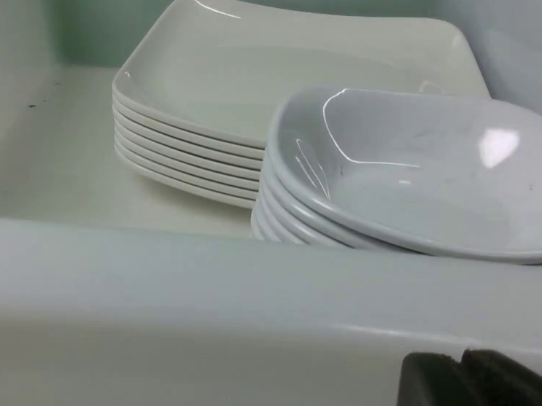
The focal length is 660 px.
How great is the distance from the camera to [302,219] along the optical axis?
24.1 cm

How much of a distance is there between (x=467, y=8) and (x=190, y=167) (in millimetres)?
287

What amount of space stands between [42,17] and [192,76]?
0.510 feet

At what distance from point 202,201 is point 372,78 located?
0.558ft

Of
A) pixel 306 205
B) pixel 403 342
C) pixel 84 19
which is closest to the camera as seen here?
pixel 403 342

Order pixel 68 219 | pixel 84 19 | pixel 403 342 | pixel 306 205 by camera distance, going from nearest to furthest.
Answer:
pixel 403 342, pixel 306 205, pixel 68 219, pixel 84 19

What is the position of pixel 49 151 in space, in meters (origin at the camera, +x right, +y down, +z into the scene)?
(-0.162, -0.038, 0.474)

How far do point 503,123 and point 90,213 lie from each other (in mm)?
245

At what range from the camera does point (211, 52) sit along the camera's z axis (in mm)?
517

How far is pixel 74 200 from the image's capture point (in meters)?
0.423

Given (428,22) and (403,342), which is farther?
(428,22)

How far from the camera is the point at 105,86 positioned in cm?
58.1

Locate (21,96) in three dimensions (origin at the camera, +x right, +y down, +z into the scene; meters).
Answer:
(-0.197, -0.085, 0.509)

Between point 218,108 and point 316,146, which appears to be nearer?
point 316,146

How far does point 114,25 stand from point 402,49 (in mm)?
250

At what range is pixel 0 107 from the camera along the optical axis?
471 millimetres

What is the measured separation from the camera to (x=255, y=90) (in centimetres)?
49.0

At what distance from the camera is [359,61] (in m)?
0.534

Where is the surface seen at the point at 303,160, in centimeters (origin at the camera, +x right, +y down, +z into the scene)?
(1.3, -1.7, 27.3)

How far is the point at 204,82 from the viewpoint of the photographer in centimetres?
48.8

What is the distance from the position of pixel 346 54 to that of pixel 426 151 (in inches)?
9.99

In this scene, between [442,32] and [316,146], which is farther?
[442,32]

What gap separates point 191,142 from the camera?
0.393 meters
